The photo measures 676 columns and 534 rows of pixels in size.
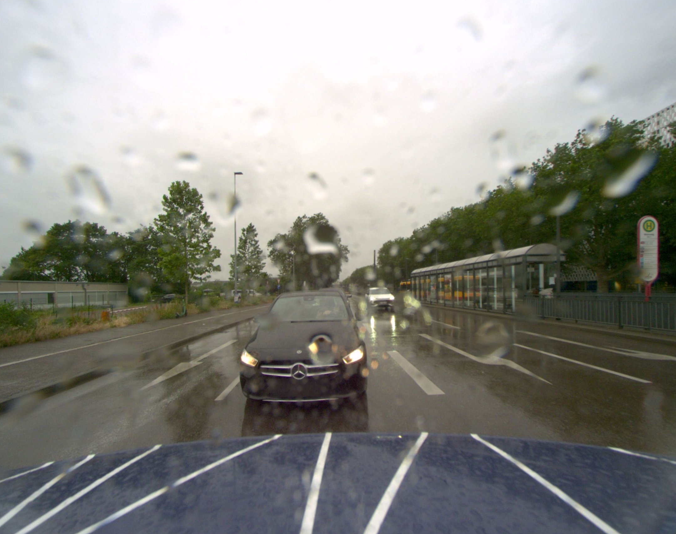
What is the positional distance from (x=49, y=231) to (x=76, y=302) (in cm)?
2295

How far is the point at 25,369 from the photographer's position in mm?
5639

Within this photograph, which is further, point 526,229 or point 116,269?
point 116,269

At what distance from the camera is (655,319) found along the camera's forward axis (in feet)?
24.4

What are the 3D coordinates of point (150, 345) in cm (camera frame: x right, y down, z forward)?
(-568, 237, 826)

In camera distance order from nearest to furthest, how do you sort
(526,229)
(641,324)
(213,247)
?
(641,324) → (213,247) → (526,229)

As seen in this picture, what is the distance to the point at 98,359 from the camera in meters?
6.64

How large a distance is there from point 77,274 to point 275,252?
46035mm

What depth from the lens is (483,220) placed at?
44480mm

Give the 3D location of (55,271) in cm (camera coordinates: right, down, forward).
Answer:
(-6435, 115, 6272)

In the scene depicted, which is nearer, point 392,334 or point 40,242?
point 392,334

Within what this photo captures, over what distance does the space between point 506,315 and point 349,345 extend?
40.8 feet

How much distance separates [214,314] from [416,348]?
1512 centimetres

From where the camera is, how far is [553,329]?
9854mm

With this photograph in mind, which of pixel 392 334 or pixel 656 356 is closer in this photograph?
pixel 656 356

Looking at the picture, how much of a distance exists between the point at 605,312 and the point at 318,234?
182 ft

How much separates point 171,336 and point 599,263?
149 feet

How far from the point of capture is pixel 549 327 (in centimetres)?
1000

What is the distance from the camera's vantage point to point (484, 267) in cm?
1549

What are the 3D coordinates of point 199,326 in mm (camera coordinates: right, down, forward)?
(-6318, 2722, 12550)

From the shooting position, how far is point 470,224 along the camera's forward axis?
2053 inches

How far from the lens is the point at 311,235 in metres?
59.9

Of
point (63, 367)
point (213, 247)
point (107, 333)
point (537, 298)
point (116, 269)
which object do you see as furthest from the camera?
point (116, 269)
